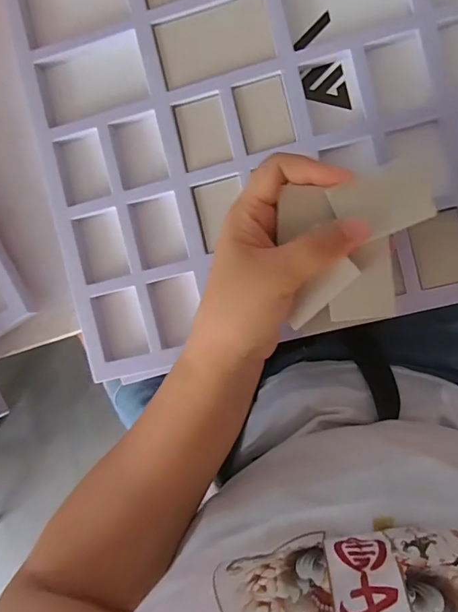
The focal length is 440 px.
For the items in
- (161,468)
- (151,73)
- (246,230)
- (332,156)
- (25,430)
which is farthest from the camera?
(25,430)

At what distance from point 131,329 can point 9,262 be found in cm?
13.6

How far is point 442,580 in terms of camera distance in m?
0.17

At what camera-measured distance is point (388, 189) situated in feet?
0.78

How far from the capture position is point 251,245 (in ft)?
0.79

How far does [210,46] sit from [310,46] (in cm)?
7.7

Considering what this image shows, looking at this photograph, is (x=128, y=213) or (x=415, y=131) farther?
(x=128, y=213)

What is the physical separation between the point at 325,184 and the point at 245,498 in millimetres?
199

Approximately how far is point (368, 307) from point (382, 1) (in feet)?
0.76

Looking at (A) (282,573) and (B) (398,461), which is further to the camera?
(B) (398,461)

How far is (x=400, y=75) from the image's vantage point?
0.29 m

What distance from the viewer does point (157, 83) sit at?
34.6 cm

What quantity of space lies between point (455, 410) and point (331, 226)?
0.20 m

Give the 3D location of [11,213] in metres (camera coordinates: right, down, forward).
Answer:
(-0.186, -0.083, 0.417)

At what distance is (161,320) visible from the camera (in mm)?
370

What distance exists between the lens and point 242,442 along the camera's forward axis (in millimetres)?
356

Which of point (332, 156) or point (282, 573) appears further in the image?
point (332, 156)

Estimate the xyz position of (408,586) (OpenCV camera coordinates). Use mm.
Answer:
(74, 113, 176)

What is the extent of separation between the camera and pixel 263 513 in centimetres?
26.2

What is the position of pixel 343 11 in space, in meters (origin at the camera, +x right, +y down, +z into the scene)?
(0.087, -0.224, 0.309)

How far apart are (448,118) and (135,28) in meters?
0.25

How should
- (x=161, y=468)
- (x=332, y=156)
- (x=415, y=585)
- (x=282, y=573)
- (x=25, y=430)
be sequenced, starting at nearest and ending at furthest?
(x=415, y=585) → (x=282, y=573) → (x=161, y=468) → (x=332, y=156) → (x=25, y=430)

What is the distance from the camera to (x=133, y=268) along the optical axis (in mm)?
364
